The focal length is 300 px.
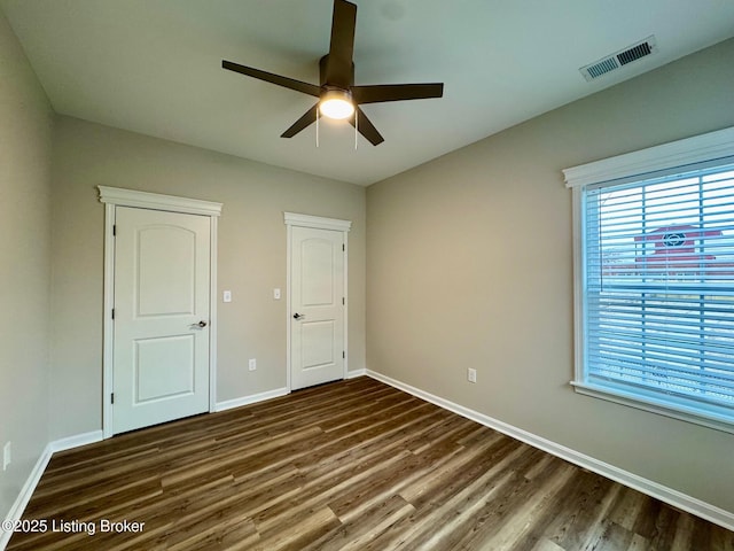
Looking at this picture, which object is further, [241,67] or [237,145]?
[237,145]

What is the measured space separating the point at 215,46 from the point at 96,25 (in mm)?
587

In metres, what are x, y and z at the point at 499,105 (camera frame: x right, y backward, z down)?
(1.03, -2.34, -1.33)

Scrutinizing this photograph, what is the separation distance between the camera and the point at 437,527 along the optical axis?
1.67m

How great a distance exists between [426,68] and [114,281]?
10.00 ft

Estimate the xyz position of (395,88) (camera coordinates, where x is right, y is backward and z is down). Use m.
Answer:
(0.15, -1.65, -1.03)

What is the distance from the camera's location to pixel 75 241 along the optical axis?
98.6 inches

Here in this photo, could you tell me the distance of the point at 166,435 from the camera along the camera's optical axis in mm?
2658

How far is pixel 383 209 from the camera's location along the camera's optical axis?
13.4 feet

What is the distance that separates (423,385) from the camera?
3.48 m

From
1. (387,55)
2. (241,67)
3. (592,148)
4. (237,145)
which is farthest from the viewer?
(237,145)

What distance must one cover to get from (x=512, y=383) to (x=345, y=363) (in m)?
2.17

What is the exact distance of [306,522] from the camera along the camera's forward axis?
1.70m

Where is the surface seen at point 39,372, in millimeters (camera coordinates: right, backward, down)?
(-2350, -2152, 695)

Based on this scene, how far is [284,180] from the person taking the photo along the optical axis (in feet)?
11.9

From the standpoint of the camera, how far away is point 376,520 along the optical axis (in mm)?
1712

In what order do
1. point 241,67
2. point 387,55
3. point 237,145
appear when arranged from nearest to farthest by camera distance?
point 241,67, point 387,55, point 237,145

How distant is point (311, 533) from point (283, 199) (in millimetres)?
3125

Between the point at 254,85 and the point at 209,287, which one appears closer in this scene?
the point at 254,85

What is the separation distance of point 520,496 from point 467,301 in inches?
62.8

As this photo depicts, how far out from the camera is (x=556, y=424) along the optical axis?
7.78 ft

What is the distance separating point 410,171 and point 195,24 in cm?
251

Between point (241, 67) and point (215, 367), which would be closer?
point (241, 67)
